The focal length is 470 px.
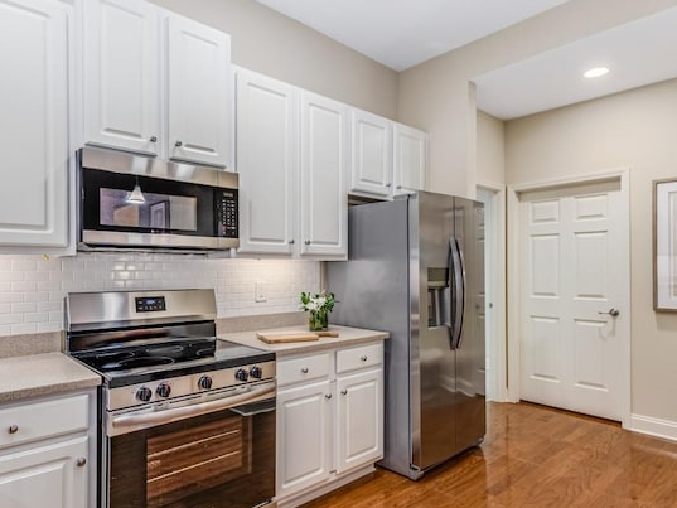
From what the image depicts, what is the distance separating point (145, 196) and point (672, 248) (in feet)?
12.3

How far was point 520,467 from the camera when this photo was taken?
3.08 m

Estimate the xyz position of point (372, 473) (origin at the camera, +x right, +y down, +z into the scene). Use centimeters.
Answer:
(21, 139, 293)

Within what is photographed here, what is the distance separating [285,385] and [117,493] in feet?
2.98

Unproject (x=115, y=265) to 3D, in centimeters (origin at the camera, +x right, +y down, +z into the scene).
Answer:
(-113, 6, 231)

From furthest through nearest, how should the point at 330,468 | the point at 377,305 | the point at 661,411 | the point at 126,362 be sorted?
the point at 661,411 > the point at 377,305 > the point at 330,468 > the point at 126,362

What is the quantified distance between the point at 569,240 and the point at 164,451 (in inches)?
152

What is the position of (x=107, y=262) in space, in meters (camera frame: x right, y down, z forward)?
(-1.15, 0.04, 2.29)

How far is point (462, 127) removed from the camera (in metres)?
3.59

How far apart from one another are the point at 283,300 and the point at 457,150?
173 cm

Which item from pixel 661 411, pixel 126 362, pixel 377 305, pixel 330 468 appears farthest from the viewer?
pixel 661 411

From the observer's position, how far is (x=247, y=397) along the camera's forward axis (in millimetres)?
2070

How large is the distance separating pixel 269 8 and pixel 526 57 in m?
1.74

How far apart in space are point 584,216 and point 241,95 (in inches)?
127

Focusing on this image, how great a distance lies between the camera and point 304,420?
2.44 metres

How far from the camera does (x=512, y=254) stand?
4607mm

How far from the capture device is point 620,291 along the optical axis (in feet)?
13.0

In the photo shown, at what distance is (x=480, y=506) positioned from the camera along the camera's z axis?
256 cm

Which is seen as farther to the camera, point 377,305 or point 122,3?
point 377,305

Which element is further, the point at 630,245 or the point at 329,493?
the point at 630,245

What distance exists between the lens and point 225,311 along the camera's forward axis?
2776mm

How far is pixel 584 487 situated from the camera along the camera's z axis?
281 cm

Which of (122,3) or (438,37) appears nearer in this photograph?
(122,3)
